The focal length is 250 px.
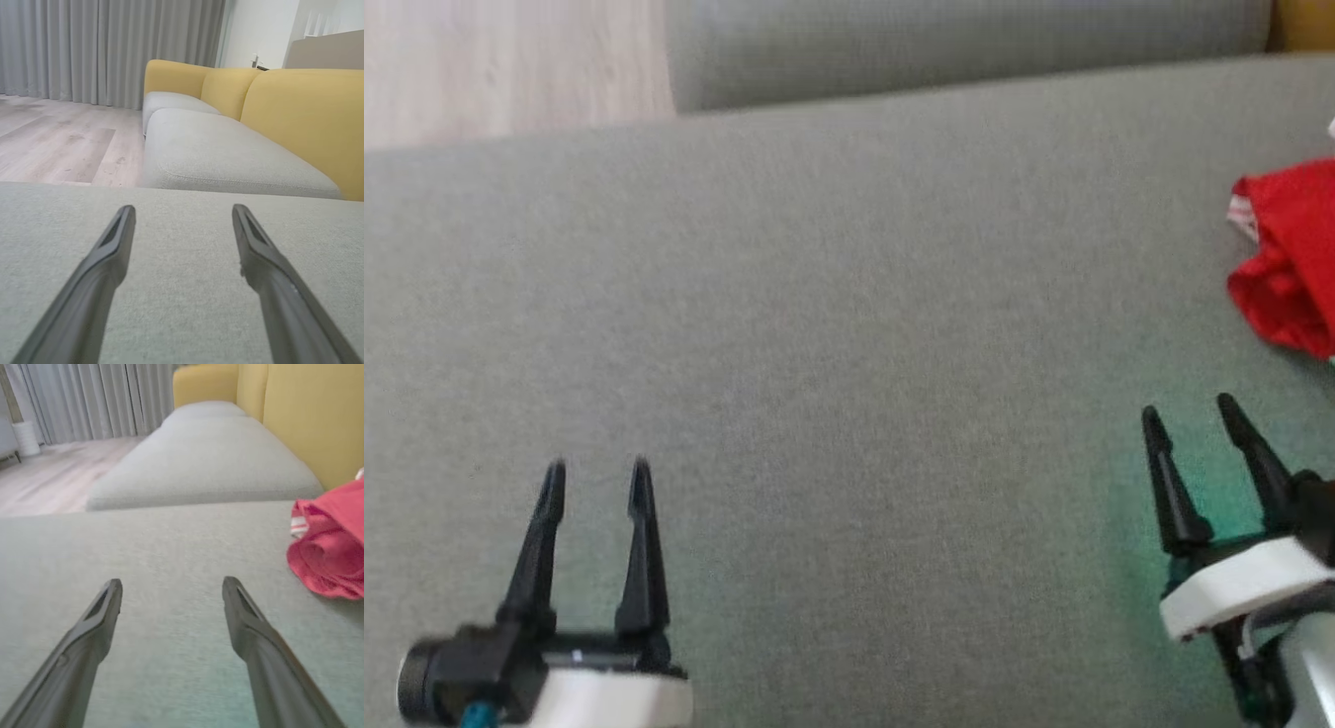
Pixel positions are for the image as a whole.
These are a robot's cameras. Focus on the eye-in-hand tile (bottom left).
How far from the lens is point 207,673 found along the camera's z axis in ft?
0.483

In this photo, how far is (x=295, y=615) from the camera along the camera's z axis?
0.591 ft

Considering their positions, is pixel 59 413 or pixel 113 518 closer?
pixel 113 518

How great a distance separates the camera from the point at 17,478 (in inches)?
84.10

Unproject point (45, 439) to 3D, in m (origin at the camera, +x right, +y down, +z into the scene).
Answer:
(-1.970, -1.540, 3.578)

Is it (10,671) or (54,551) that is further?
(54,551)

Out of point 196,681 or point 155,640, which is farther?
point 155,640

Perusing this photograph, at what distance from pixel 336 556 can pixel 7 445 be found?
3.154 m

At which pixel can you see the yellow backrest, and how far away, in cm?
[350,414], 53.2 cm

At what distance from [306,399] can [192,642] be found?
2.802 feet

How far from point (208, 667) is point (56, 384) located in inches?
161.18

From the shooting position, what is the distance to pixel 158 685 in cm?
14.2

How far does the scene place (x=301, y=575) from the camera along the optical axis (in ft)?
0.688

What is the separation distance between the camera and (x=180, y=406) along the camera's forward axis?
2.533 meters

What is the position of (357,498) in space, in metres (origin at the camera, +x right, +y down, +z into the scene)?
(0.134, -0.036, 0.199)

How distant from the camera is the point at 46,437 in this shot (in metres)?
3.560

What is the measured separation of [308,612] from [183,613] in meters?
0.091

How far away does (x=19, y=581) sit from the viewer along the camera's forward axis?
232 millimetres
